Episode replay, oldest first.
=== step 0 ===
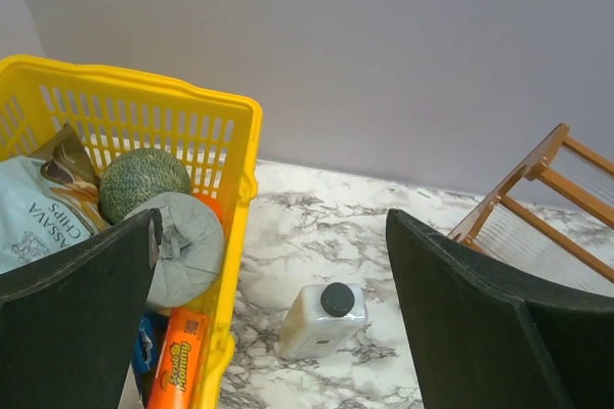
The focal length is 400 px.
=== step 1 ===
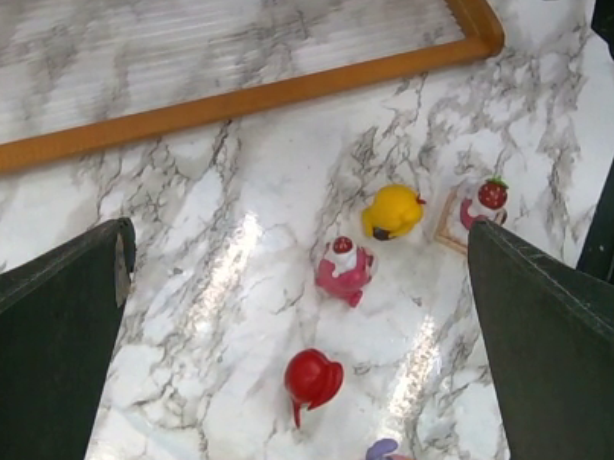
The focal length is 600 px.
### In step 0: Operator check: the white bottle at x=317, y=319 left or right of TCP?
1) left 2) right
2) right

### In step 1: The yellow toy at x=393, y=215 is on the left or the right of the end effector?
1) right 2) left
1) right

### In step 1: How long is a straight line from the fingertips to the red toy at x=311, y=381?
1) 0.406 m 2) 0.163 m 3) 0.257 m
3) 0.257 m

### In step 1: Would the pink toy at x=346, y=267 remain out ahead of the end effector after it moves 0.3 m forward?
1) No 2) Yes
1) No

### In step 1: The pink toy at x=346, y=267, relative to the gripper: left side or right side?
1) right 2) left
1) right

